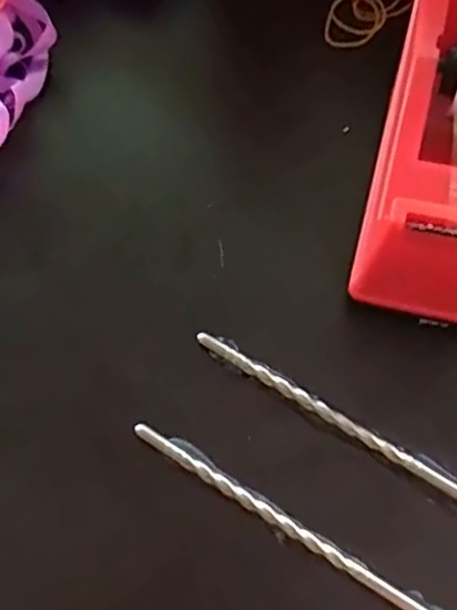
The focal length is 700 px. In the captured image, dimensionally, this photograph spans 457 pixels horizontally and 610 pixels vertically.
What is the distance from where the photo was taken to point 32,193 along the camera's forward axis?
1.252 feet

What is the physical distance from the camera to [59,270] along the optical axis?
37.1cm

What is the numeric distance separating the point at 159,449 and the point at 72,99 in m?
0.22

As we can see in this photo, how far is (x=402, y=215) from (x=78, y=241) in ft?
0.61

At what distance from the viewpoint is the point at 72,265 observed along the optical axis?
374 millimetres

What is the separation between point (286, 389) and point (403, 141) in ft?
0.39

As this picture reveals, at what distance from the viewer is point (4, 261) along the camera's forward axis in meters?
0.36

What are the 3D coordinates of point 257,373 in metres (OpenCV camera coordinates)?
(0.013, 0.030, 0.309)

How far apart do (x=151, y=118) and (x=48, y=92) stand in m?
0.06

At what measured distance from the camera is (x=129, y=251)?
38.3 cm

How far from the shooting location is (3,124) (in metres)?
0.36

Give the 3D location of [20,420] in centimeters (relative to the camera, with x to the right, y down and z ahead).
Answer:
(-9.8, 5.4, 32.4)

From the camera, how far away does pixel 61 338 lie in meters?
0.35

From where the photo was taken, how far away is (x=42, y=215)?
37.9 cm

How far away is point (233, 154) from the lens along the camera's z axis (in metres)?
0.40

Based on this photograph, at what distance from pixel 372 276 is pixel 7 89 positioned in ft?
0.76

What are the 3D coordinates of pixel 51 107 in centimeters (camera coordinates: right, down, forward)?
(-10.3, -11.5, 39.8)

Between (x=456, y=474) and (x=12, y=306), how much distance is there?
0.23m
